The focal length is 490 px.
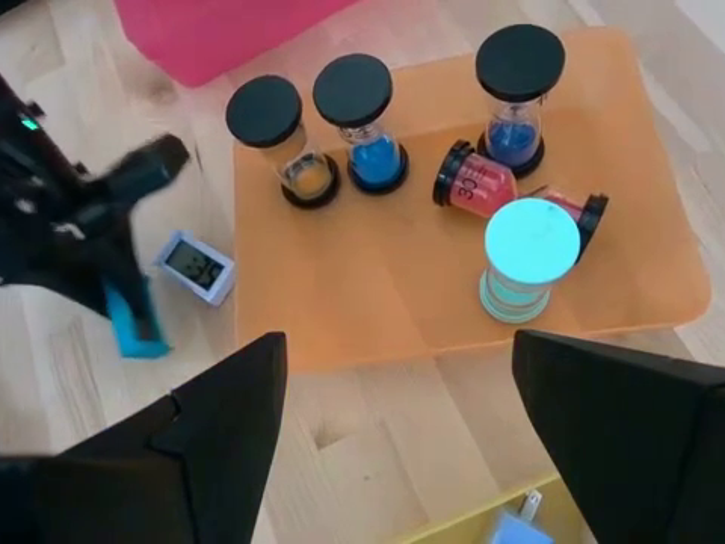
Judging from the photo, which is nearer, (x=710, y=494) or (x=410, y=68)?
(x=710, y=494)

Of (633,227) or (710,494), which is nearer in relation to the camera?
(710,494)

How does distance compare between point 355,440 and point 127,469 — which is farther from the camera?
point 355,440

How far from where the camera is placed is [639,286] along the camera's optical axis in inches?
12.27

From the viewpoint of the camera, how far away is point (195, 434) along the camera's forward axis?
0.204 ft

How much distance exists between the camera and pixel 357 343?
338mm

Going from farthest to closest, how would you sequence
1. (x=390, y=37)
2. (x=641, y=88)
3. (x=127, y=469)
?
1. (x=390, y=37)
2. (x=641, y=88)
3. (x=127, y=469)

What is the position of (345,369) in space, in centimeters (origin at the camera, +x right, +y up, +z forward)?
(-1.2, -6.6, 33.5)

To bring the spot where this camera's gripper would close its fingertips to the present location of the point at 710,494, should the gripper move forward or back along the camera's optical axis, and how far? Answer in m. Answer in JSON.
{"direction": "back", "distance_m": 0.054}

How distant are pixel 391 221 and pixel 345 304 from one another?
70mm

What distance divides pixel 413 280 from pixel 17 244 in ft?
0.776

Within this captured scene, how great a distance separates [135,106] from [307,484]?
1.168ft

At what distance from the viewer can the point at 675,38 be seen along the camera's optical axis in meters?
0.356

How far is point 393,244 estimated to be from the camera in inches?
13.92

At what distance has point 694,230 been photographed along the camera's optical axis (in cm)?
31.7

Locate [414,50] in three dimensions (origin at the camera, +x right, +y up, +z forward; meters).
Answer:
(0.042, 0.181, 0.398)

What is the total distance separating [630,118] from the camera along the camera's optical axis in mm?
312

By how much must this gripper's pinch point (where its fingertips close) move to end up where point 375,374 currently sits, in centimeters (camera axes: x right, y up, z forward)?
(-0.1, -5.1, 22.1)

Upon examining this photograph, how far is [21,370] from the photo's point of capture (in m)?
0.386

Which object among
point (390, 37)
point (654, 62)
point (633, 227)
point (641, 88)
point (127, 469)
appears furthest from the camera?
point (390, 37)

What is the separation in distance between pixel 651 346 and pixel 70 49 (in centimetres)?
56.9

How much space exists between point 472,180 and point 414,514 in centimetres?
21.1

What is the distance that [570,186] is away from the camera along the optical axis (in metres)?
0.339

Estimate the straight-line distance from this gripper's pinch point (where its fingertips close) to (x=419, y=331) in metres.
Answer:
0.226

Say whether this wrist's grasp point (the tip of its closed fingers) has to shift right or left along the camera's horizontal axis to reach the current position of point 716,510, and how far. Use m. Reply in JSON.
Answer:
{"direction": "right", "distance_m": 0.030}

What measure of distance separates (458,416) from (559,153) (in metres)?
0.196

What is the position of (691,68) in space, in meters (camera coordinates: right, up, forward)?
(0.235, 0.145, 0.348)
